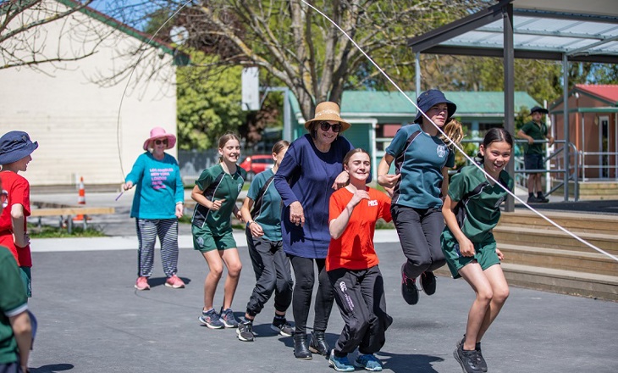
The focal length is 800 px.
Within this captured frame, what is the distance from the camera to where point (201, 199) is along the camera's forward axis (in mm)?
7887

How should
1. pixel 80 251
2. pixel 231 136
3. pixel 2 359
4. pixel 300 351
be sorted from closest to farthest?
pixel 2 359, pixel 300 351, pixel 231 136, pixel 80 251

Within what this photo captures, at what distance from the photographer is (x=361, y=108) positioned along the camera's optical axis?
1591 inches

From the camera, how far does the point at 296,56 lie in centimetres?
1906

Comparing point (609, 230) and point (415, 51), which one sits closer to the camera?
point (609, 230)

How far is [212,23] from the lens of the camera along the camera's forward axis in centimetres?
1806

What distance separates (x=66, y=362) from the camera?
6.41m

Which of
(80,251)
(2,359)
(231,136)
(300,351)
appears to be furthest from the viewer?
(80,251)

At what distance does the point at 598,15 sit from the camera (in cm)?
1309

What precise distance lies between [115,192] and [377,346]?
3321 centimetres

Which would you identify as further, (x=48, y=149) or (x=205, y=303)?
(x=48, y=149)

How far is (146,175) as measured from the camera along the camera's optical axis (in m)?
10.4

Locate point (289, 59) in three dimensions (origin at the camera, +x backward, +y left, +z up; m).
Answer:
(-21.25, 0.50, 3.35)

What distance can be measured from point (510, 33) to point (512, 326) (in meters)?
5.48

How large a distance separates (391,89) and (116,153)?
1704 cm

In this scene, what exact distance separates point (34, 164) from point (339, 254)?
114ft

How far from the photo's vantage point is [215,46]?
20016mm

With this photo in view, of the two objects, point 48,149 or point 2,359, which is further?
point 48,149

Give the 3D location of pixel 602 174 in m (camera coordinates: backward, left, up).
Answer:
(-27.86, -10.17, 0.43)

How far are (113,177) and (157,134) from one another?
30108mm

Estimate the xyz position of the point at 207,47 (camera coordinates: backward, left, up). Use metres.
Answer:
(-23.59, 2.97, 4.06)

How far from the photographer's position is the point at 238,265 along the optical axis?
7.83m

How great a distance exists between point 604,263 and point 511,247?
1.61 metres
